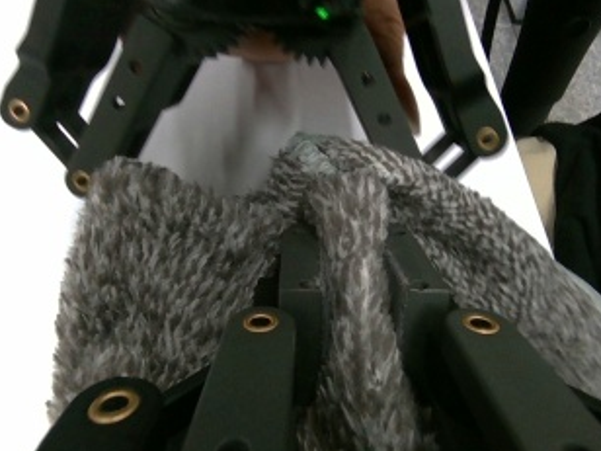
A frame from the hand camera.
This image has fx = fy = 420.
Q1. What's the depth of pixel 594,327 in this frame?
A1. Close to 8.6 cm.

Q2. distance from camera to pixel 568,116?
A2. Around 96.1 cm.

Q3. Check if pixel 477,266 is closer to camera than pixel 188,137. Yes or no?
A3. Yes

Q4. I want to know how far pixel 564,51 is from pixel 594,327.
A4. They're about 35.0 cm apart.

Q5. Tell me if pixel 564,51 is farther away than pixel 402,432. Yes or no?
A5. Yes

